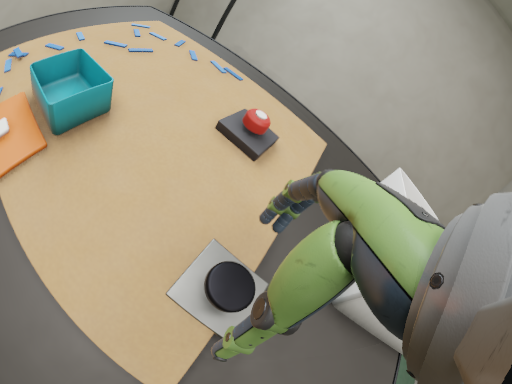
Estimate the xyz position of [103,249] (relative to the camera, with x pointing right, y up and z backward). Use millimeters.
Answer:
(-148, -56, -167)

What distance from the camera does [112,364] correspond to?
0.12 metres

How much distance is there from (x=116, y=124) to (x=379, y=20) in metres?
2.48

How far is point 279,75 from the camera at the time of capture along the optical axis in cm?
228.5

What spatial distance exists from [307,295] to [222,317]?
0.15m

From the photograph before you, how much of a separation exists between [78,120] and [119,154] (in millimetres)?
83

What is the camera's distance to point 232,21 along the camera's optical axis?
209.3 centimetres

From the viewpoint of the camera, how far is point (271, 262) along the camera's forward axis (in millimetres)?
272

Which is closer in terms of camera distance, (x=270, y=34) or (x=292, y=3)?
(x=292, y=3)

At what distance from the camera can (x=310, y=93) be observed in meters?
2.25

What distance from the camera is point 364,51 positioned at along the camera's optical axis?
66.70 inches

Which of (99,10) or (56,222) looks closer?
(56,222)

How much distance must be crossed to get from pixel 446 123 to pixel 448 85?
1.402 feet

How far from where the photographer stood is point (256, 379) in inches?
6.77

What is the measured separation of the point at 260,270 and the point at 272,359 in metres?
0.11

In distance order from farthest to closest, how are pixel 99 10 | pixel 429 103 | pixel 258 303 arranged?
1. pixel 429 103
2. pixel 99 10
3. pixel 258 303

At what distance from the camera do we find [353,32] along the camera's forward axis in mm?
1628

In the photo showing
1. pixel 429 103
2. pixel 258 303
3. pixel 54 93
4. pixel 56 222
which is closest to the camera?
pixel 258 303

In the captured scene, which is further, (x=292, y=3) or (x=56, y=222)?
(x=292, y=3)

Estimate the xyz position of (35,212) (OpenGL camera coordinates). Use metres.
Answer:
(-0.229, -0.021, -0.137)

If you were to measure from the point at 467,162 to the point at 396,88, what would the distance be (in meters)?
1.27

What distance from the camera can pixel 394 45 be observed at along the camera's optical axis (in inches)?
58.88

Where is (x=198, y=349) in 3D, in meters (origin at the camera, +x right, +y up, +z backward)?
(-0.055, -0.150, -0.161)
